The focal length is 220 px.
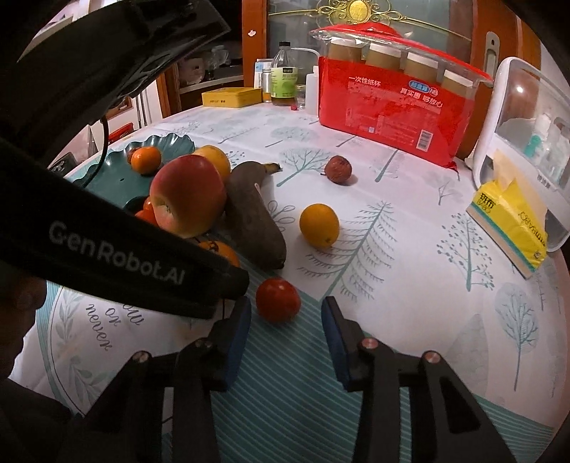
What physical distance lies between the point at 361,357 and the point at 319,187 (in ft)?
0.644

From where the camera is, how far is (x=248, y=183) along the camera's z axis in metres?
0.185

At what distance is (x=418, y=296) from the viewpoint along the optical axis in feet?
0.475

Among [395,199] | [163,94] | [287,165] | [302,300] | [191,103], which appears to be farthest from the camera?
[191,103]

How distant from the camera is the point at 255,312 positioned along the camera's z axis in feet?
0.454

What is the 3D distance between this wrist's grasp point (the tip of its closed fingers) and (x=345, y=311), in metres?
0.041

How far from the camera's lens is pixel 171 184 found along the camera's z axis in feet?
0.454

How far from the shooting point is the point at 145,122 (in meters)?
1.141

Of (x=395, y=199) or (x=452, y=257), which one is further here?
(x=395, y=199)

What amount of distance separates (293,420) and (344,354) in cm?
6.1

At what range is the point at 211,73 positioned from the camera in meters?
1.144

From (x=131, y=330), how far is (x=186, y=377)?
103mm

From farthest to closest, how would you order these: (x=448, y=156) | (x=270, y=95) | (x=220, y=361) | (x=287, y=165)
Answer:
(x=270, y=95) → (x=448, y=156) → (x=287, y=165) → (x=220, y=361)

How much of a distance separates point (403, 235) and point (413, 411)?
16.9cm

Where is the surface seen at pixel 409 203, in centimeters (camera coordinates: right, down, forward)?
(14.6, -5.0, 22.5)

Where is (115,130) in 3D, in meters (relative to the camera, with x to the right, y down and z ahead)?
(-1.237, -0.832, 1.046)

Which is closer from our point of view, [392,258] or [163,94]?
[392,258]

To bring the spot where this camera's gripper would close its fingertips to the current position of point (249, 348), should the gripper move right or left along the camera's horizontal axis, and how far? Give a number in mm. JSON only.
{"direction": "left", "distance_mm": 23}

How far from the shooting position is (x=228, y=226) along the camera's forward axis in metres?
0.176

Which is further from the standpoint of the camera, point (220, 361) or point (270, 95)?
point (270, 95)

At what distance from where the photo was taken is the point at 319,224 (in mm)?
160

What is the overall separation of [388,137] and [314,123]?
15.9 centimetres

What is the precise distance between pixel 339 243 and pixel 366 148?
23.5cm

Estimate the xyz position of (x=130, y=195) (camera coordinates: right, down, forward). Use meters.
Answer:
(-0.198, -0.064, 0.221)

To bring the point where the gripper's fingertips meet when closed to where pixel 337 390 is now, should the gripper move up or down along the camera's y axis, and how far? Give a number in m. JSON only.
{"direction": "down", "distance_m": 0.048}

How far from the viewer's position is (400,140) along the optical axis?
0.322 meters

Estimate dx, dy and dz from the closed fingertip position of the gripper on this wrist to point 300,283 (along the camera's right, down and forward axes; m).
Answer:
(0.009, -0.009, 0.025)
